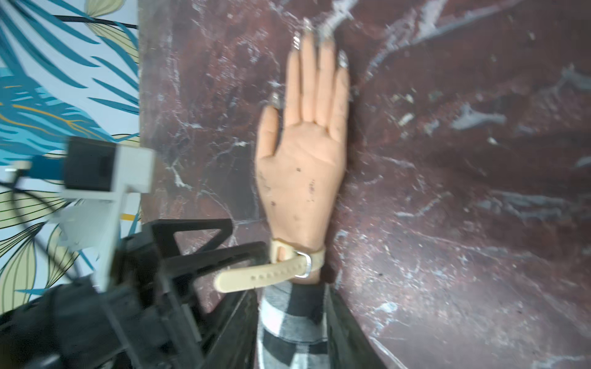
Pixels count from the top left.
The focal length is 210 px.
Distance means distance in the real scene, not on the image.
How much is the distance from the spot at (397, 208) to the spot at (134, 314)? ~18.8 cm.
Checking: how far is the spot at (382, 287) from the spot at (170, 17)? ~54.4 cm.
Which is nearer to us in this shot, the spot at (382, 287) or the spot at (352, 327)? The spot at (352, 327).
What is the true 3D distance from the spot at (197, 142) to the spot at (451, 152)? ~34.4 cm.
